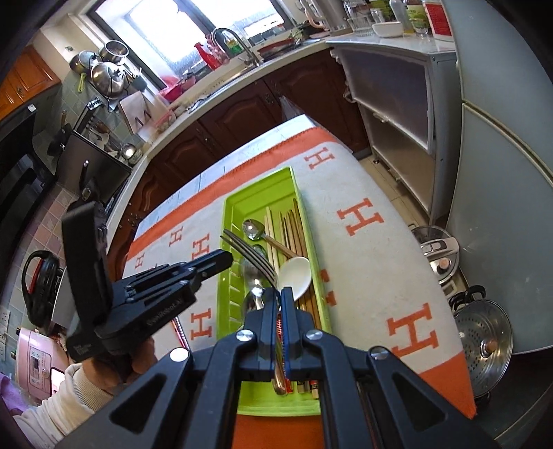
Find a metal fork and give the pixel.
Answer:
(249, 254)

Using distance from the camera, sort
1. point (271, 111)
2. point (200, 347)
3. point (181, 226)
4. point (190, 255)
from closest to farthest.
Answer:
point (200, 347) < point (190, 255) < point (181, 226) < point (271, 111)

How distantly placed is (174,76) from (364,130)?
1.969m

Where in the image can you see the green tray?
[259, 180]

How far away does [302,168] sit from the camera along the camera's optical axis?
0.350 m

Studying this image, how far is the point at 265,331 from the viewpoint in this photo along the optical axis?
0.283 ft

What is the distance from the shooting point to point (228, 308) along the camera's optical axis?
232 millimetres

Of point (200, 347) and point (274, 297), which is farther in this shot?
point (200, 347)

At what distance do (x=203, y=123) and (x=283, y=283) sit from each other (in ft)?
3.160

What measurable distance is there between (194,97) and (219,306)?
1503 mm

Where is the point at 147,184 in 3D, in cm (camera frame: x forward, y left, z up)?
(87.8, 64.4, 26.6)

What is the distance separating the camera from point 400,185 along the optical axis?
922mm

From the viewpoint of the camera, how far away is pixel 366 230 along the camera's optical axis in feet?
0.764

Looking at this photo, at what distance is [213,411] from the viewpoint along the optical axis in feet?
0.136

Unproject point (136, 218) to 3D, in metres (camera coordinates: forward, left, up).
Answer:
(0.752, 0.601, 0.083)

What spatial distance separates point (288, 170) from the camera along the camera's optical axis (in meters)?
0.296

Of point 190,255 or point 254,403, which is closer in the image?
point 254,403

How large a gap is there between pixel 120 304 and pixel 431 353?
26.2 cm

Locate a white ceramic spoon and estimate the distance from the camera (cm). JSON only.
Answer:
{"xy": [296, 272], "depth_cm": 22.2}

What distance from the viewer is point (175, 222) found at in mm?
484
